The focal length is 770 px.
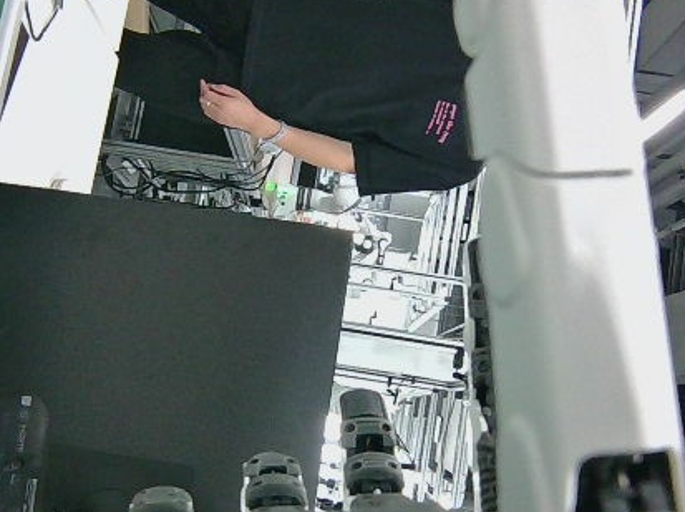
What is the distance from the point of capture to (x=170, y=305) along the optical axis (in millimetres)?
623

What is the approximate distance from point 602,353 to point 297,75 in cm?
186.1

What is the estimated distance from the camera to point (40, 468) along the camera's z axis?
609 mm

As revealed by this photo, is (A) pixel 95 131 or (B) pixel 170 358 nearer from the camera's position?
(B) pixel 170 358

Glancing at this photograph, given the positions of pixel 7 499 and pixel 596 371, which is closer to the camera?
pixel 596 371

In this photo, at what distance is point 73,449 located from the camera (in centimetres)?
60.9

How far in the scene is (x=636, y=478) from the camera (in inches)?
2.70

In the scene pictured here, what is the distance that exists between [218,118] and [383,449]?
1712mm

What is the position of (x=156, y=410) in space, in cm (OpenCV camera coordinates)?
(-15.0, 12.4, 61.1)

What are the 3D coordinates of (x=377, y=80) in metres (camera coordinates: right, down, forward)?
(0.082, -0.417, 1.874)

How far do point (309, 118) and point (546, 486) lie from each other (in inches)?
73.44

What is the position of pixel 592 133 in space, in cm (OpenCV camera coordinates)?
(2.4, -1.2, 7.7)

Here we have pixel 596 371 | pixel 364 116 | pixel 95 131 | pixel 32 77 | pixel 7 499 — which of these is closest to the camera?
pixel 596 371

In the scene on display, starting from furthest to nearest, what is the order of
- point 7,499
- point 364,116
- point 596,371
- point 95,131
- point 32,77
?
1. point 364,116
2. point 95,131
3. point 32,77
4. point 7,499
5. point 596,371

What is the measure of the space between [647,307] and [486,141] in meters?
0.02

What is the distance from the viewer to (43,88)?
3.152ft

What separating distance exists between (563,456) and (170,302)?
1.892ft

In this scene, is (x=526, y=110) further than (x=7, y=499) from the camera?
No

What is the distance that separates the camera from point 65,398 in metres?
0.61

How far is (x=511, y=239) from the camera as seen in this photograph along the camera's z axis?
7.7 cm

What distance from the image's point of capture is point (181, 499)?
7.03 inches

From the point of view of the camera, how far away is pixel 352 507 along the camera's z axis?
0.20 m
